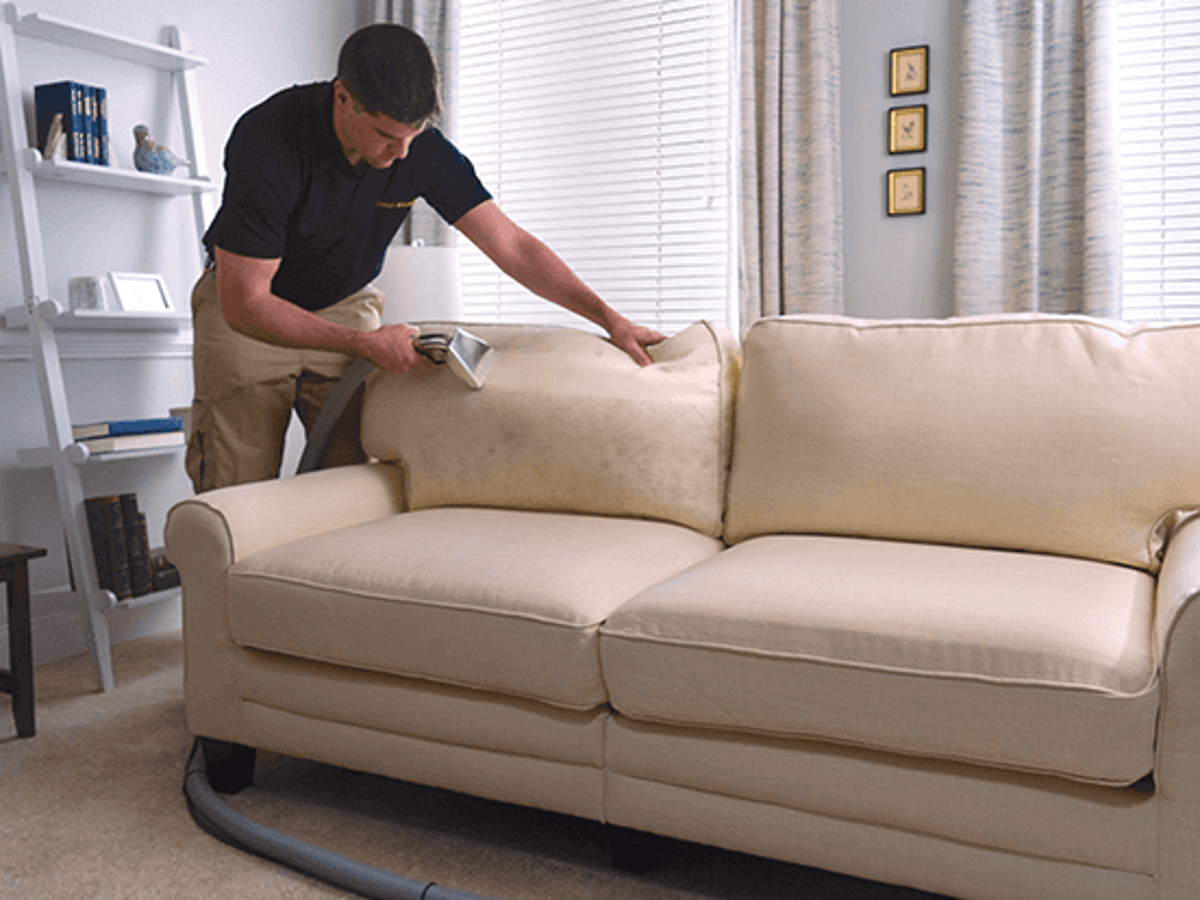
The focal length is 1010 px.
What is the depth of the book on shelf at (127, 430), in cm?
284.4
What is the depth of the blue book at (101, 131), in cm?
291.2
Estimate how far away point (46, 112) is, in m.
2.848
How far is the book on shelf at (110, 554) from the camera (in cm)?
283.6
